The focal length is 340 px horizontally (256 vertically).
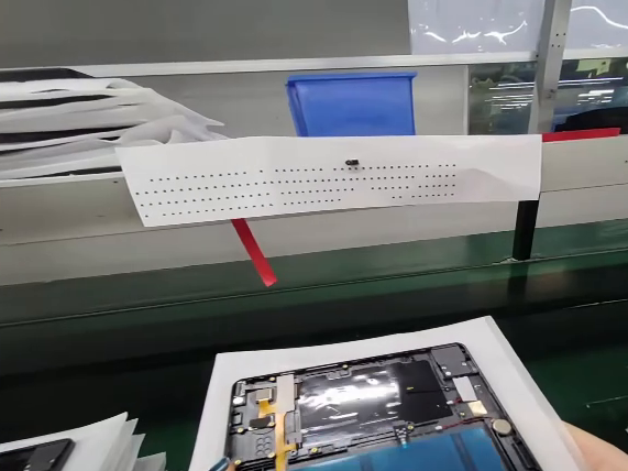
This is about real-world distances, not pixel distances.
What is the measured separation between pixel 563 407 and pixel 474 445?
0.413 m

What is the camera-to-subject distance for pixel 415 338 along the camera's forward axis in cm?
22.3

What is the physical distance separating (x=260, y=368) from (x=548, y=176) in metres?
0.291

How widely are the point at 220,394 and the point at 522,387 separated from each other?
0.187m

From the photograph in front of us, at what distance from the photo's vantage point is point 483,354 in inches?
7.75

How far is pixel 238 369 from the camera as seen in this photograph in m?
0.223

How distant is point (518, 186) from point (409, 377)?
212mm

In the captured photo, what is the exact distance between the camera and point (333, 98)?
610mm

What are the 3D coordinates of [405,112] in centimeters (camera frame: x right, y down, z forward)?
(15.8, -26.7, 61.0)

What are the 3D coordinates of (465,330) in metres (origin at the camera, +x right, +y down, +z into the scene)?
(0.108, 0.089, 0.219)

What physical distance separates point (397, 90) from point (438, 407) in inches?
24.23

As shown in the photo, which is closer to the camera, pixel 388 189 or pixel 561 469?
pixel 561 469

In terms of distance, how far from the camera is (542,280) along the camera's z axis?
0.967 metres

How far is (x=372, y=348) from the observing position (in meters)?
0.221

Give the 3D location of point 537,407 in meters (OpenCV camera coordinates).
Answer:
(0.126, 0.129, 0.154)

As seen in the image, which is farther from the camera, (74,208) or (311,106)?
(311,106)

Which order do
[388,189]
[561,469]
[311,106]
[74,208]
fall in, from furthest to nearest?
[311,106] → [74,208] → [388,189] → [561,469]

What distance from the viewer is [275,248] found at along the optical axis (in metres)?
1.475

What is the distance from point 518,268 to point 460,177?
0.969m

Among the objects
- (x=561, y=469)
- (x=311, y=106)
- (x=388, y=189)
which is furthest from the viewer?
(x=311, y=106)

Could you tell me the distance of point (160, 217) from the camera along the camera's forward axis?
0.872 ft

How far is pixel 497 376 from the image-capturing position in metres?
0.179
